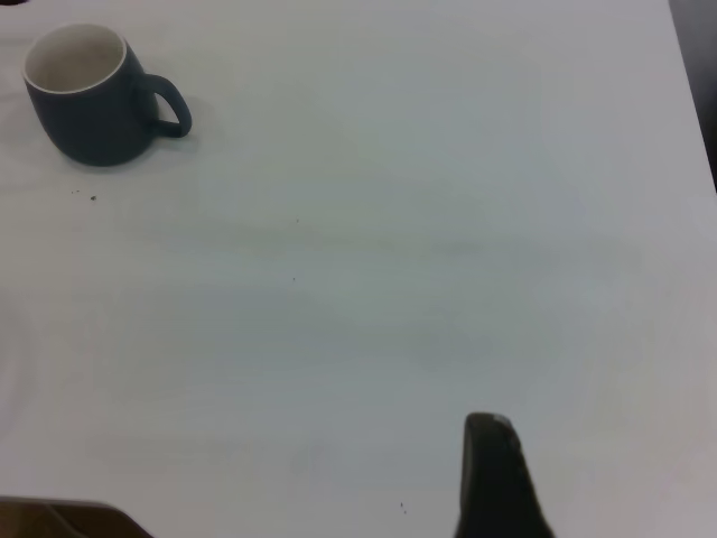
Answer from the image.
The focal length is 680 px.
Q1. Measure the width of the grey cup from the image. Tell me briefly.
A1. To fit around the grey cup, the fingers should spread 0.090 m.

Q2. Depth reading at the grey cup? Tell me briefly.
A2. Looking through the camera, the grey cup is about 0.521 m away.

